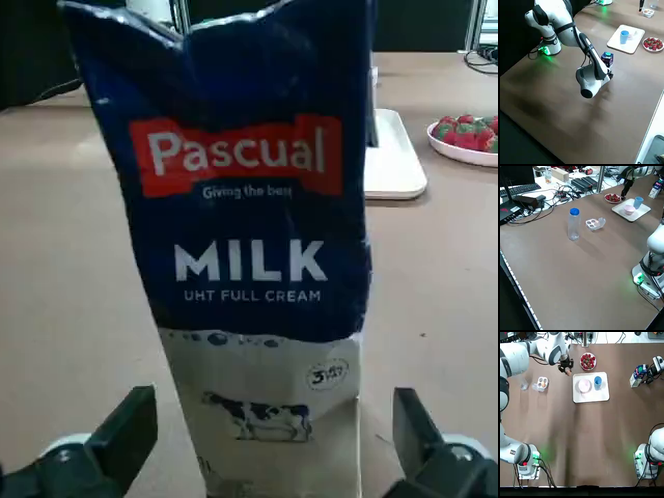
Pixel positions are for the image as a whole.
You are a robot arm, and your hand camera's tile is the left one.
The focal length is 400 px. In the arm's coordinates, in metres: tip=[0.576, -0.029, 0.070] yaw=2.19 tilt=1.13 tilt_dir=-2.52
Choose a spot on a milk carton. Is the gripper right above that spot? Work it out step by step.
Milk carton: at (263, 238)
Where the gripper would land: (285, 485)
Error right in the image ~ 0.000 m
Error up in the image ~ -0.011 m, after correcting for the viewing angle (in raw pixels, the point is above the landing spot)
Image right, in the arm's axes = (cos(yaw), sin(yaw)) = (cos(2.19), sin(2.19)) = (-0.580, 0.814)
Image up, in the arm's axes = (-sin(yaw), cos(yaw)) = (-0.814, -0.580)
Move = error right * image right + error up * image up = 0.000 * (-0.580, 0.814) + (-0.011) * (-0.814, -0.580) = (0.009, 0.006) m
New position = tip + move = (0.576, -0.029) + (0.009, 0.006) = (0.585, -0.023) m
Length of the move = sqrt(0.009**2 + 0.006**2) = 0.011 m
Lined up (within 0.02 m)? 0.011 < 0.02, so yes
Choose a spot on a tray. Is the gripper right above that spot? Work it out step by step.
Tray: at (395, 166)
Where the gripper would land: (285, 485)
Error right in the image ~ 0.131 m
Error up in the image ~ 0.403 m
Image right, in the arm's axes = (cos(yaw), sin(yaw)) = (cos(2.19), sin(2.19)) = (-0.580, 0.814)
Image up, in the arm's axes = (-sin(yaw), cos(yaw)) = (-0.814, -0.580)
Move = error right * image right + error up * image up = 0.131 * (-0.580, 0.814) + 0.403 * (-0.814, -0.580) = (-0.404, -0.127) m
New position = tip + move = (0.576, -0.029) + (-0.404, -0.127) = (0.172, -0.156) m
Length of the move = sqrt((-0.404)**2 + (-0.127)**2) = 0.423 m
Lined up (within 0.02 m)? 0.423 >= 0.02, so no
